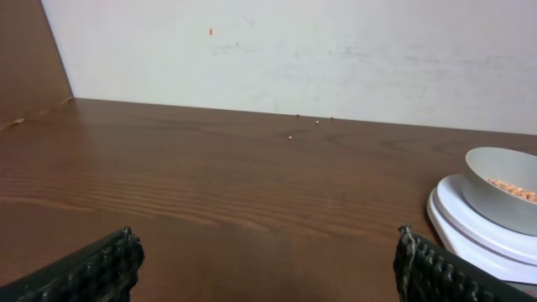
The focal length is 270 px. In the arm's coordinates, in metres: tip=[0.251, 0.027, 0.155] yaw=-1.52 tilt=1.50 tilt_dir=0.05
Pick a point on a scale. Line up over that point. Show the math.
Scale: pixel (495, 247)
Where the gripper would land: below the image
Gap right in the image ≈ 0.231 m
Gap up in the image ≈ 0.120 m
Image right, in the arm's axes = (cos(yaw), sin(yaw)) = (cos(-1.52), sin(-1.52)) = (0.051, -0.999)
Image up, in the arm's axes = (-sin(yaw), cos(yaw)) = (0.999, 0.051)
Move = gap right × image right + gap up × image up = 0.231 × (0.051, -0.999) + 0.120 × (0.999, 0.051) = (0.132, -0.225) m
Goal = tip + move = (0.251, 0.027) + (0.132, -0.225) = (0.383, -0.198) m
Length of the move = √(0.132² + (-0.225)²) = 0.261 m
Lined up already (within 0.02 m)? 0.261 ≥ 0.02, so no
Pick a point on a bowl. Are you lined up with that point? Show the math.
Bowl: pixel (504, 164)
Where the gripper would land: below the image
Gap right in the image ≈ 0.301 m
Gap up in the image ≈ 0.222 m
Image right, in the arm's axes = (cos(yaw), sin(yaw)) = (cos(-1.52), sin(-1.52)) = (0.051, -0.999)
Image up, in the arm's axes = (-sin(yaw), cos(yaw)) = (0.999, 0.051)
Move = gap right × image right + gap up × image up = 0.301 × (0.051, -0.999) + 0.222 × (0.999, 0.051) = (0.237, -0.289) m
Goal = tip + move = (0.251, 0.027) + (0.237, -0.289) = (0.488, -0.262) m
Length of the move = √(0.237² + (-0.289)²) = 0.374 m
Lined up (within 0.02 m)? 0.374 ≥ 0.02, so no
